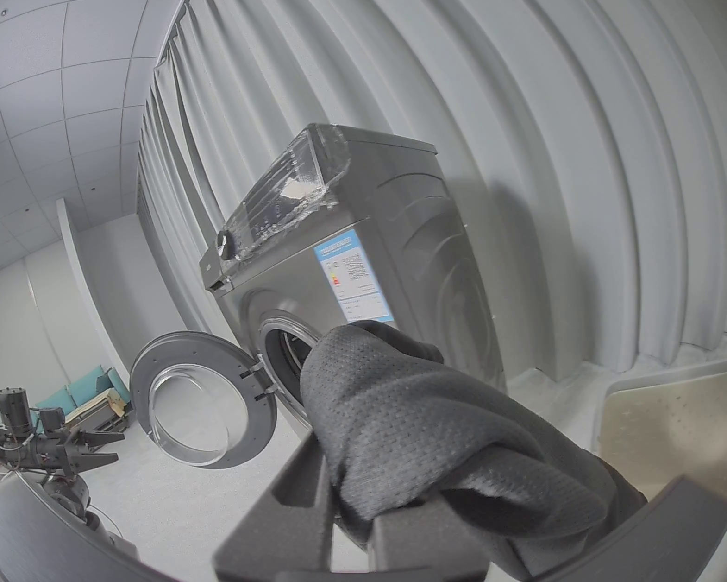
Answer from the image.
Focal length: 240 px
Please tell me the depth of the point at (454, 76) as seen from the camera. Use cm.
52.1 centimeters.
Measure the straight-line distance from the point at (286, 218) to the point at (303, 226). Use cm.
2.5 centimeters.
How far off is the point at (286, 218) from whoever took this picture in cm?
28.3 centimeters.
Check whether the distance from the camera to the point at (172, 431) is below 40 centimeters. Answer yes or no.
No.
If you measured straight from the point at (157, 247) to the point at (254, 216) with a ruler, what would you get in cm?
402.1 centimeters.
Need depth of the point at (254, 216) from the camera. Use cm.
33.3 centimeters.
